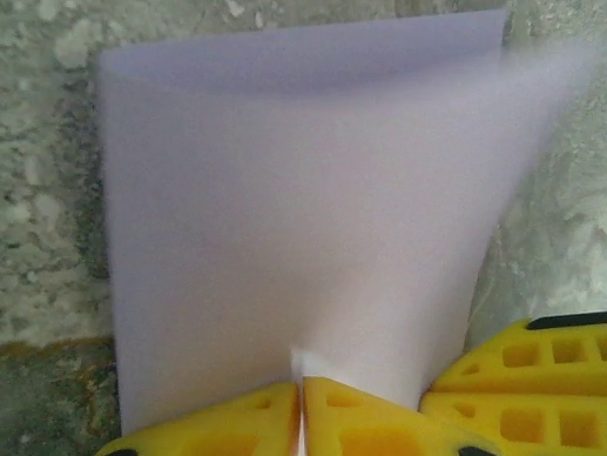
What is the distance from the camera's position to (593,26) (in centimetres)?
13.4

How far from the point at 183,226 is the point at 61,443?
0.112 feet

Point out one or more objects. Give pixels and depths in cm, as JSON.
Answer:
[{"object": "sheet", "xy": [294, 207], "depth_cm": 7.5}]

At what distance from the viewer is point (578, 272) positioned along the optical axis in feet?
0.647

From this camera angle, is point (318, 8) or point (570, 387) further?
point (570, 387)

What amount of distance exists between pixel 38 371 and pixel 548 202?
0.494ft

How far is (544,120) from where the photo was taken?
0.425ft

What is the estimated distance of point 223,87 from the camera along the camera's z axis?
6.1 cm

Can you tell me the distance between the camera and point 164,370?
70 mm

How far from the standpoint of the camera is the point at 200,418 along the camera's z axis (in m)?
0.071

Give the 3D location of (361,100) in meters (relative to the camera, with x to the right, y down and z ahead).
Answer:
(0.010, -0.021, 0.077)

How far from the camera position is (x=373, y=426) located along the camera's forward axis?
70 millimetres

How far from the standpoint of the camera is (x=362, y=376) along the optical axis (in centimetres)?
10.7

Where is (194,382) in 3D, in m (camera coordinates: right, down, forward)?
(-0.018, 0.025, 0.074)

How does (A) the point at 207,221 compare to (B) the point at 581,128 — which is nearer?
(A) the point at 207,221

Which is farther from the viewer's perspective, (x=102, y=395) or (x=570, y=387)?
(x=570, y=387)

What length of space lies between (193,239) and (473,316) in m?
0.103
